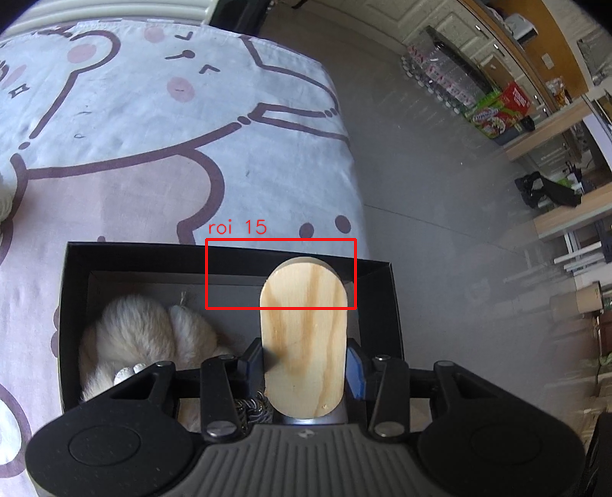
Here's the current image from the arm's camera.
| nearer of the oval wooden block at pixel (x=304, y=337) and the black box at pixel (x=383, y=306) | the oval wooden block |
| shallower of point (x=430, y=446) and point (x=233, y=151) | point (x=430, y=446) |
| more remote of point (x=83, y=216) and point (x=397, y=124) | point (x=397, y=124) |
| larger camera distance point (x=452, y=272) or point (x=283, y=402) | point (x=452, y=272) |
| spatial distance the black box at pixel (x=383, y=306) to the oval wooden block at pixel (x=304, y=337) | 8.4 cm |
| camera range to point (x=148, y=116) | 20.9 cm |
